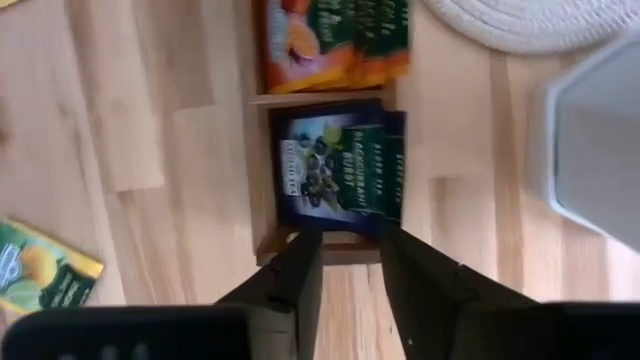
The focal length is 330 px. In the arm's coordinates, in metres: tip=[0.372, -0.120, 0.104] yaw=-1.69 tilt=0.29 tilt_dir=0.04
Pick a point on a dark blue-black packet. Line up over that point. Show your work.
Dark blue-black packet: pixel (340, 171)
Spot straight below the gripper: (351, 208)
Offset right in the image ≈ -0.005 m
Offset up in the image ≈ 0.019 m
Image right, in the arm's axes = (cos(yaw), sin(yaw)) = (cos(-1.69), sin(-1.69)) = (-0.119, -0.993)
Image up, in the arm's axes = (-sin(yaw), cos(yaw)) = (0.993, -0.119)
Move = offset right * image right + offset up * image up = -0.005 * (-0.119, -0.993) + 0.019 * (0.993, -0.119) = (0.019, 0.003) m
Target = tip + move = (0.372, -0.120) + (0.019, 0.003) = (0.391, -0.117) m
Distance to move = sqrt(0.019^2 + 0.003^2) = 0.019 m
Lined up already (within 0.02 m)? 0.019 < 0.02, so yes
